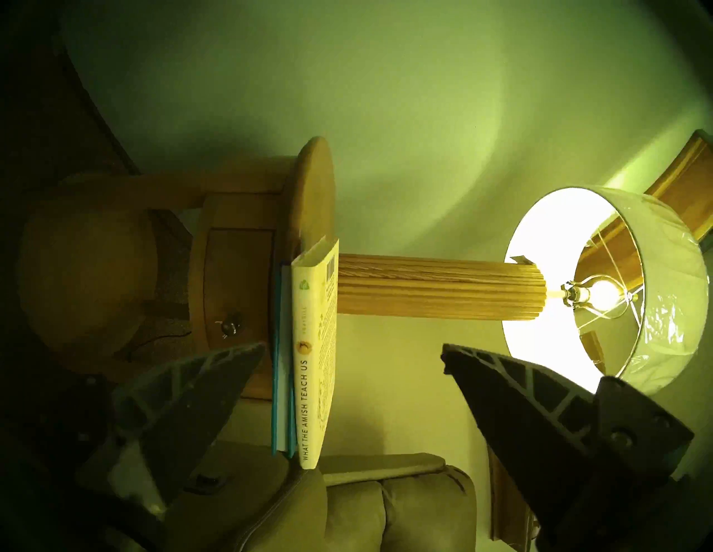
Question: Which one's nearer, the point at (248, 189) or the point at (414, 299)? Answer in a sentence.
Answer: Checking the point at (248, 189) against the point at (414, 299), the one with less depth is the point at (248, 189).

Question: Let me know the depth of the point at (321, 347). Answer in a sentence.
Answer: The range from the camera to the point at (321, 347) is 210 mm.

Question: Would you say the point at (284, 216) is behind the point at (386, 138), depth-wise, from the camera's view? (yes/no)
Answer: no

Question: What's the distance between the point at (344, 123) and the point at (118, 275)? Answer in a sentence.
Answer: Going straight from the point at (344, 123) to the point at (118, 275) covers 638 mm.

Question: What's the camera's distance to the point at (118, 275)? Answer in a sentence.
Answer: The point at (118, 275) sits 562 mm from the camera.

Question: What is the distance between the camera and the point at (344, 123)? Answer in a sentence.
Answer: The point at (344, 123) sits 596 mm from the camera.

